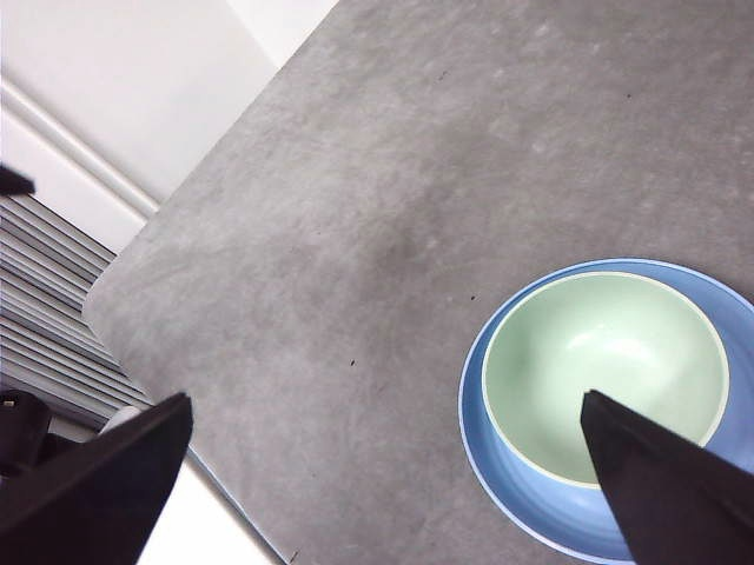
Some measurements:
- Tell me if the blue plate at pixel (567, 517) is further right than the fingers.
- yes
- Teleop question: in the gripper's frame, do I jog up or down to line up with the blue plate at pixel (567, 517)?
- It's down.
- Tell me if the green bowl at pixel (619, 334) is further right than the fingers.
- yes
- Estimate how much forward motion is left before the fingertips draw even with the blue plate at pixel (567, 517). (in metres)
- Estimated 0.148 metres.
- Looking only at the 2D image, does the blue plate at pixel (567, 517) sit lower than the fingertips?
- Yes.
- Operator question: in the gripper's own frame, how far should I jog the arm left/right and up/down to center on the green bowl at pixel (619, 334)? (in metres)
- Go 0.160 metres to the right and 0.096 metres down.
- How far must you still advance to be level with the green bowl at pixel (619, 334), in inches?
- 8.9 inches along the approach axis.
